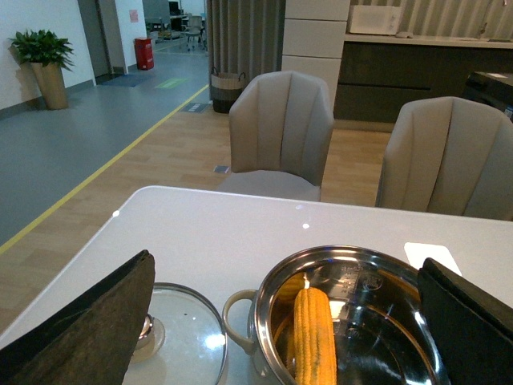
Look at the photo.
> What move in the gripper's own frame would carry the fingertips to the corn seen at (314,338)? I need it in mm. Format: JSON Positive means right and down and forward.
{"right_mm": 55, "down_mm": 237, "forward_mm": 146}
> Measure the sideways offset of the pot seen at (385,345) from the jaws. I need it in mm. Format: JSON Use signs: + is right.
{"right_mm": 161}
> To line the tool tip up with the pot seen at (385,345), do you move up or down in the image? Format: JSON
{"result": "down"}
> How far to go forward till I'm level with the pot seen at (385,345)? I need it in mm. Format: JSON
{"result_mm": 185}
